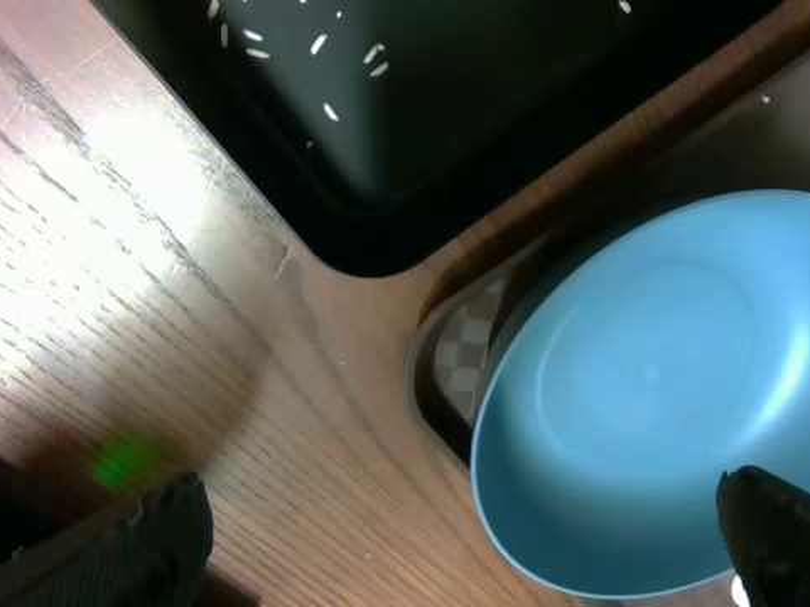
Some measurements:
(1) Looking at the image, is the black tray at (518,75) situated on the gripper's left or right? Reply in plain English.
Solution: Relative to the end effector, the black tray at (518,75) falls on the right.
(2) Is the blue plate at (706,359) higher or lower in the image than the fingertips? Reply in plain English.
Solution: In the image, the blue plate at (706,359) appears higher than the fingertips.
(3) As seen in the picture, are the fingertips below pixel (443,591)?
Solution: No.
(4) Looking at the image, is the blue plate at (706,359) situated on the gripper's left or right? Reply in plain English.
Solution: Relative to the end effector, the blue plate at (706,359) falls on the right.
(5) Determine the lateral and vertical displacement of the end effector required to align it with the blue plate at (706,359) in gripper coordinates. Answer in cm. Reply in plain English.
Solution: In the tool frame, pointing the fingers straight at the blue plate at (706,359) calls for a shift of 12.1 centimeters right and 7.2 centimeters down.
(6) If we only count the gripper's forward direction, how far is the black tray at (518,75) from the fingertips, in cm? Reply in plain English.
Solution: Ignoring sideways offset, the black tray at (518,75) is ahead of the fingertips along the approach axis by 14.5 centimeters.
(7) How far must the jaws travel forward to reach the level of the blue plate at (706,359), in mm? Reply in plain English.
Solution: Depth-wise, along the approach, the blue plate at (706,359) lies in front of the fingers by 161 millimeters.
